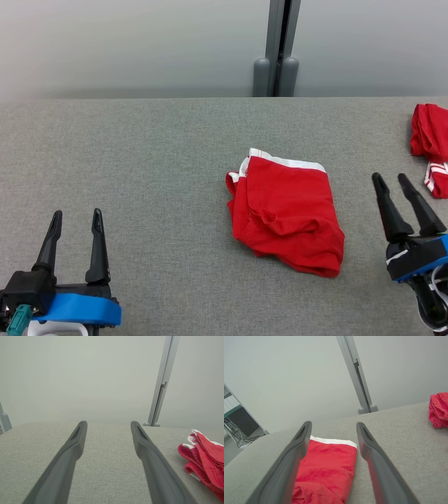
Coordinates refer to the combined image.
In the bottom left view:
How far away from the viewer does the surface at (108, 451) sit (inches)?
12 inches
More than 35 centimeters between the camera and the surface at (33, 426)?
yep
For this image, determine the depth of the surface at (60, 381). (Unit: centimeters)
68 centimeters
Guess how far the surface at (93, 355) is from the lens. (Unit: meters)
0.61 meters
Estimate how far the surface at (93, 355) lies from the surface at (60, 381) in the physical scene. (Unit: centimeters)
25 centimeters
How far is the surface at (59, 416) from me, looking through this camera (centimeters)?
79 centimeters
